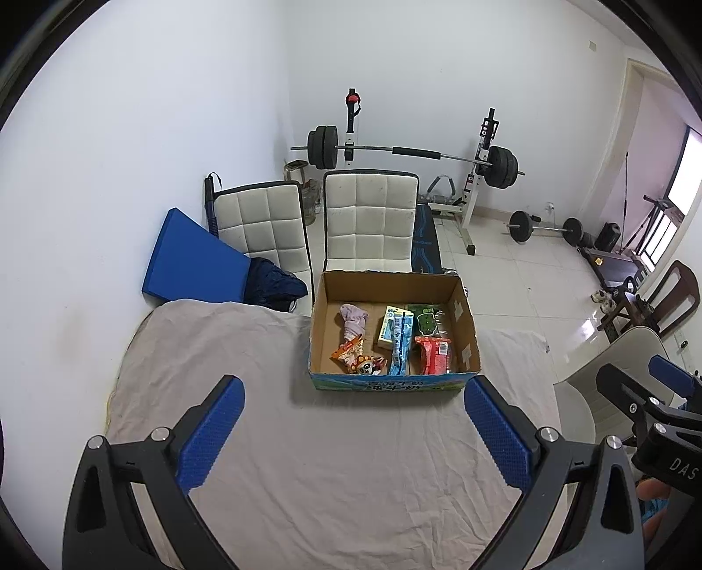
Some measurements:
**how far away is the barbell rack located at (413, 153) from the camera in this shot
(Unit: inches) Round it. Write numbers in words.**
sixty-two inches

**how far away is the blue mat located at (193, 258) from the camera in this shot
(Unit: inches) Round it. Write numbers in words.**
thirty inches

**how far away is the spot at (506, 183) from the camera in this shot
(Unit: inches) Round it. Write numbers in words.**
sixty-one inches

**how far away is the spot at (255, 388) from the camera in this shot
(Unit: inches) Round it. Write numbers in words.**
twenty-one inches

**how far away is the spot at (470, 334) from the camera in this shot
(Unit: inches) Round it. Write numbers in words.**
twenty-one inches

